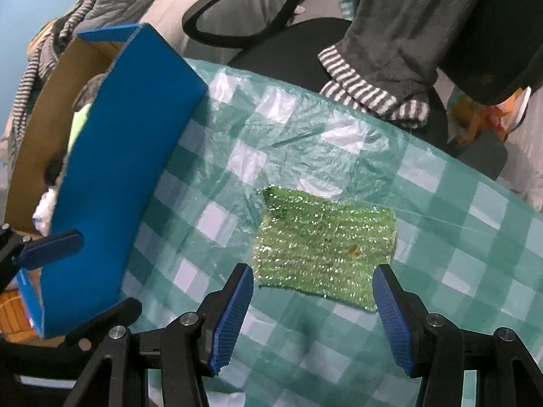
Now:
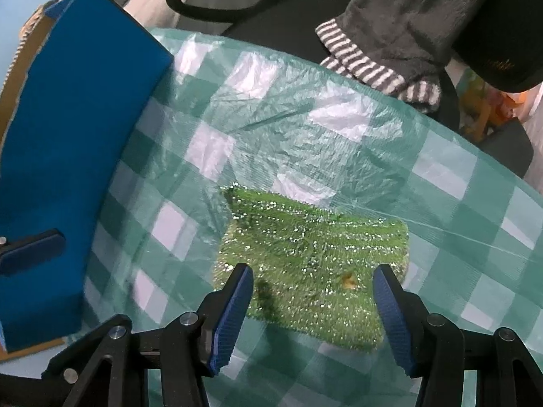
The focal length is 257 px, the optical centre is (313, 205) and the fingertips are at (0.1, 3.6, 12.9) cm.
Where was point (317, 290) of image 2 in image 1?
[331, 259]
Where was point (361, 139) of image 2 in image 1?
[359, 152]
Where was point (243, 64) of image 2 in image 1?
[269, 96]
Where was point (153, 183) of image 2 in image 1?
[197, 188]
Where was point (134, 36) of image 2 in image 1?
[176, 68]
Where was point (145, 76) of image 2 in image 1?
[183, 101]
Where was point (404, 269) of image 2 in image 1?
[393, 241]
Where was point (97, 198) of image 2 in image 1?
[141, 202]
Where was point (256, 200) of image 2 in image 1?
[287, 195]
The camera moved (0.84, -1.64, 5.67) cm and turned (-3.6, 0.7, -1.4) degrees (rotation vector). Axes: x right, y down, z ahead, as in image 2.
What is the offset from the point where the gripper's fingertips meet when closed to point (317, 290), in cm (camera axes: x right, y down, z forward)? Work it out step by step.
Same point in image 1: (331, 259)
Lens distortion: small
Corrected for the turn = (331, 259) rotated by (3.6, -0.7, 1.4) degrees = (327, 243)
Disparity in y = 243 − 290 = -47 px
Pixels from centre = 243 − 205 = 38 px
Depth = (focal length × move down − pixels from centre × move ahead) ÷ disparity = (257 × (-1.64) − 38 × 5.67) ÷ (-47) = (-421.48 − 215.46) ÷ (-47) = -636.94 ÷ (-47) = 13.6 cm
Right of the camera = (x − centre x) × depth ÷ focal length = (317 − 313) × 13.6 ÷ 257 = 0.2 cm
Down from the camera = (y − centre y) × depth ÷ focal length = (290 − 205) × 13.6 ÷ 257 = 4.5 cm
From the fingertips = (right, down, depth) − fingertips = (0.2, 4.5, 13.6) − (0.1, 3.6, 12.9) = (0.1, 0.9, 0.7) cm
Would the fingertips close on that exact spot? maybe
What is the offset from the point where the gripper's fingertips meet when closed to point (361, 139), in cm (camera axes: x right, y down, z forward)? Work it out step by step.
Same point in image 1: (359, 152)
Lens distortion: small
Corrected for the turn = (359, 152) rotated by (3.6, -0.7, 1.4) degrees = (358, 136)
Disparity in x = 358 − 361 = -3 px, too small to triangulate
Depth ≈ 14.5 cm
Right of the camera ≈ 2.8 cm
Down from the camera ≈ -3.9 cm
From the fingertips = (right, down, depth) − fingertips = (2.8, -3.9, 14.5) − (0.1, 3.6, 12.9) = (2.7, -7.5, 1.6) cm
Would the fingertips close on that exact spot? no
